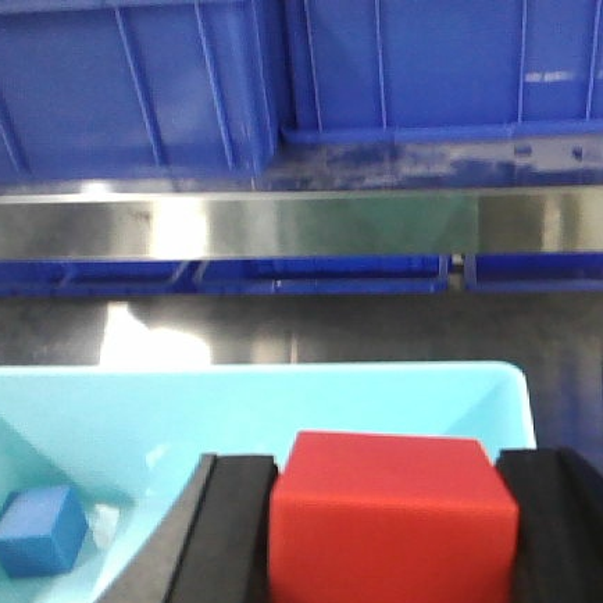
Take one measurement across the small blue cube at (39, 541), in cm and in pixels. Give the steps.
Physical span ≈ 4.8 cm
Opposite edges: (34, 488), (43, 575)
Apparent span = √((43 − 34)² + (575 − 488)²) = 87 px
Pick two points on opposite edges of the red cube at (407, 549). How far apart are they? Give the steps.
Physical span ≈ 3.3 cm
Opposite edges: (270, 549), (514, 549)
Apparent span = 514 − 270 = 244 px
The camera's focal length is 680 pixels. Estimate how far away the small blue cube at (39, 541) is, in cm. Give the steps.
Depth = focal length × physical span / apparent span = 680 × 4.8 / 87 = 37.5 cm
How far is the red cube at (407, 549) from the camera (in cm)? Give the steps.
Depth = focal length × physical span / apparent span = 680 × 3.3 / 244 = 9.2 cm
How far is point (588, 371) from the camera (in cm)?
52.0
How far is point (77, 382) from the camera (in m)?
0.386
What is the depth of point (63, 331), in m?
0.603
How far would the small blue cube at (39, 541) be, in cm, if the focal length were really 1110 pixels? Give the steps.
Depth = focal length × physical span / apparent span = 1110 × 4.8 / 87 = 61.2 cm
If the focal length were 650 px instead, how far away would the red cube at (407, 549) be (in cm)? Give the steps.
Depth = focal length × physical span / apparent span = 650 × 3.3 / 244 = 8.8 cm
